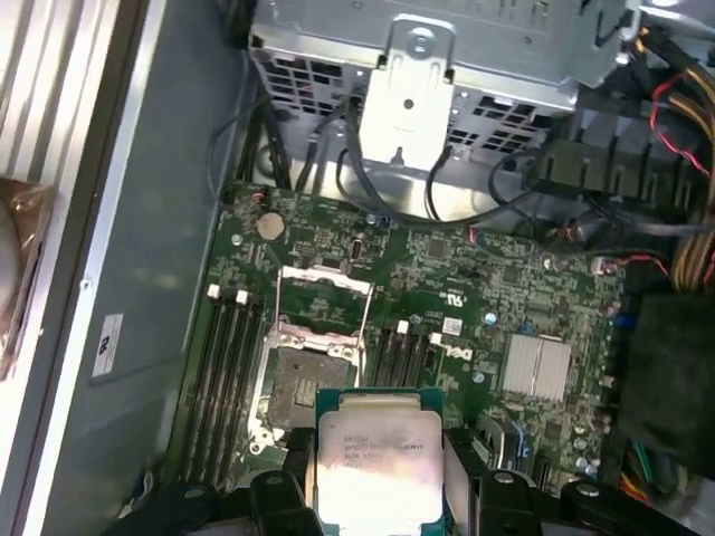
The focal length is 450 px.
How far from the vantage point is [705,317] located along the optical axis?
24.5cm

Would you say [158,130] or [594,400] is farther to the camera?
[594,400]

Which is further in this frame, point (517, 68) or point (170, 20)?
point (517, 68)

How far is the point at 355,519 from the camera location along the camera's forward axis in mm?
151

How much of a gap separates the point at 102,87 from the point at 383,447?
18.0 centimetres

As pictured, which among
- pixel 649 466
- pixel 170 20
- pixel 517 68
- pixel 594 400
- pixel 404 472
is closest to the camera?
pixel 404 472

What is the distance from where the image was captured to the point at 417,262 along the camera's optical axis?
32.8 centimetres

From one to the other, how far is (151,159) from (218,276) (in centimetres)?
13.3

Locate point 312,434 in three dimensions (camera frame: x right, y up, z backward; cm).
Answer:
(-1.4, -5.4, -14.8)

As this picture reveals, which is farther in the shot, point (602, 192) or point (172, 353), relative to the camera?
point (172, 353)

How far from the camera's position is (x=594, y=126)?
25.4 cm

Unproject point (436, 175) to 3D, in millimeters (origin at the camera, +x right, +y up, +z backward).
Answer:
(63, 75, -344)

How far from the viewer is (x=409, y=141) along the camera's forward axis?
0.249 meters

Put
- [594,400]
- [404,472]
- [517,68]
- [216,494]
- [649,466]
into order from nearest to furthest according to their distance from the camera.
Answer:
[216,494] → [404,472] → [517,68] → [649,466] → [594,400]

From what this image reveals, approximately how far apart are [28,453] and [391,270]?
0.231 m

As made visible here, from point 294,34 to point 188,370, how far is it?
0.237 metres

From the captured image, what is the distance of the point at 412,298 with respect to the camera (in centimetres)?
32.6

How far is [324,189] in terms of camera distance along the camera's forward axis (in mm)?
345

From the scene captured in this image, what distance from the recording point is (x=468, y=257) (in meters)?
0.328

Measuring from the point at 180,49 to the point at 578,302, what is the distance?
0.303 m

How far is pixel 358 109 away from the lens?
0.270 m

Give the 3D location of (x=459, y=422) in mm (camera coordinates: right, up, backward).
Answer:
(76, -109, -321)

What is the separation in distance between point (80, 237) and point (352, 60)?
0.171m
